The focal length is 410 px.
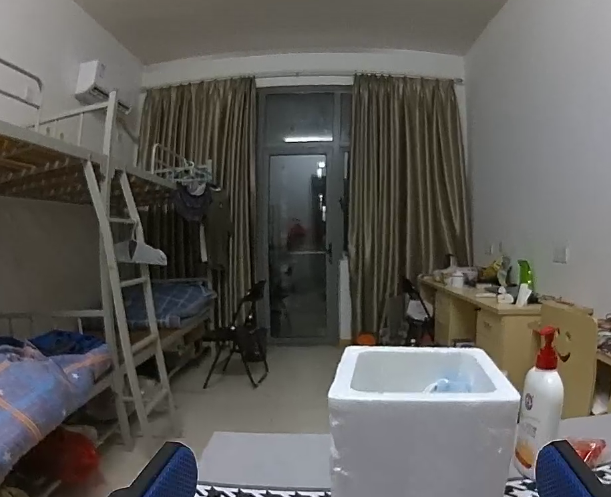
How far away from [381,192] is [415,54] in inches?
63.00

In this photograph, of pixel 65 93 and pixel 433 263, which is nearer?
pixel 65 93

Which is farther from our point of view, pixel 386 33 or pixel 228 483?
pixel 386 33

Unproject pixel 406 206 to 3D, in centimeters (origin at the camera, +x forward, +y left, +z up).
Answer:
(387.9, -95.6, 41.7)

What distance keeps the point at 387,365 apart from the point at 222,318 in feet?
11.879

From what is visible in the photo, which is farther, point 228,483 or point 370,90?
point 370,90

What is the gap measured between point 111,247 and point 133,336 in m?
1.065

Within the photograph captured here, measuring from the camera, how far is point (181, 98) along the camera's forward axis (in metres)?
4.022

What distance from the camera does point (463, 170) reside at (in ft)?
12.670

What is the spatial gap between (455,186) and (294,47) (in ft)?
7.237

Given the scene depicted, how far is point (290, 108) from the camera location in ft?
13.583

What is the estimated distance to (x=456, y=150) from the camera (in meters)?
3.850

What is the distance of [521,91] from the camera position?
2.633 meters

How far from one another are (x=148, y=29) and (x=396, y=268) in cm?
339.9

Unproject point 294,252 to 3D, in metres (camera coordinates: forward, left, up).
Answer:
(4.139, 0.107, -0.043)

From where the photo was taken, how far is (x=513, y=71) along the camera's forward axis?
9.040ft

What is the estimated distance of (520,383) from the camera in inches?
68.95

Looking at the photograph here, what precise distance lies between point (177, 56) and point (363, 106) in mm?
2083

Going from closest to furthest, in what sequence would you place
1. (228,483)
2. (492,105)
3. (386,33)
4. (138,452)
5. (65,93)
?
(228,483), (138,452), (65,93), (492,105), (386,33)

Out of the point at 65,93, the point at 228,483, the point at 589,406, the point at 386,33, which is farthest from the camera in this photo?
the point at 386,33

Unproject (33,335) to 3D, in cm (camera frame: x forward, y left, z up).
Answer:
(212.8, 172.4, -44.1)

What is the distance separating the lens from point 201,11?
3206 mm

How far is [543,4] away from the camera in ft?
7.031
